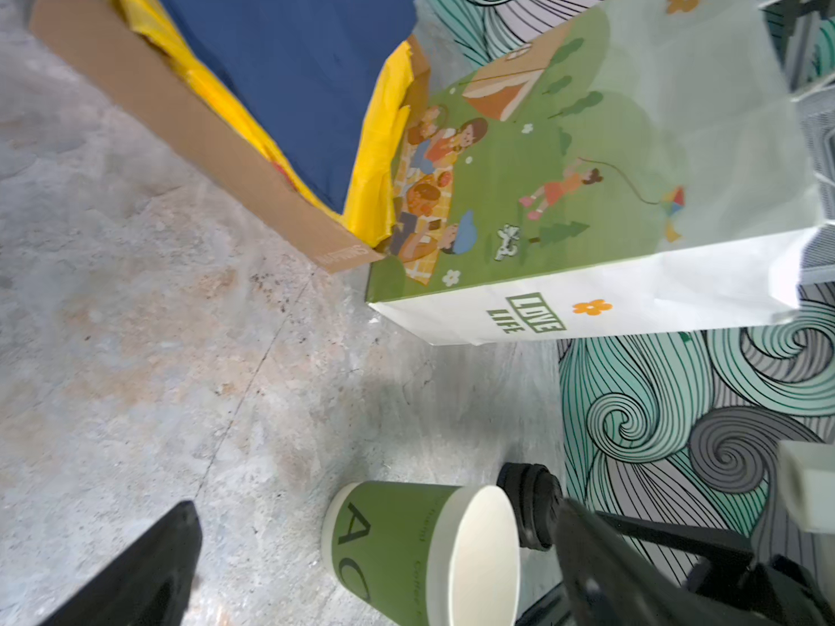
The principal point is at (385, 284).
from the fingertips to the paper cup, what's the x, y, z offset in centimetres? axes are x right, y down, z forward. (2.2, 7.5, 11.3)
